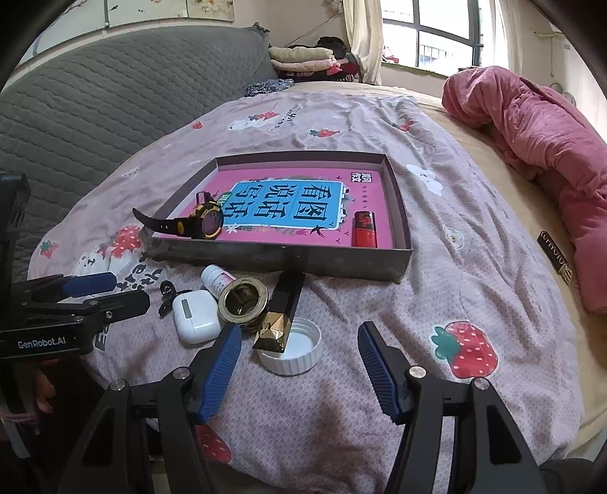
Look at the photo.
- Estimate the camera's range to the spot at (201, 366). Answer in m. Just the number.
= 0.080
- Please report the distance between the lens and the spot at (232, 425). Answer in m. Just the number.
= 0.138
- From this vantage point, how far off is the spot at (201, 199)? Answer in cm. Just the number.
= 32.9
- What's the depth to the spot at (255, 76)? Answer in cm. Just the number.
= 116.3
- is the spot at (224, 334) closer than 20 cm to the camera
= Yes
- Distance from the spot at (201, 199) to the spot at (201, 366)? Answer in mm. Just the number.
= 310
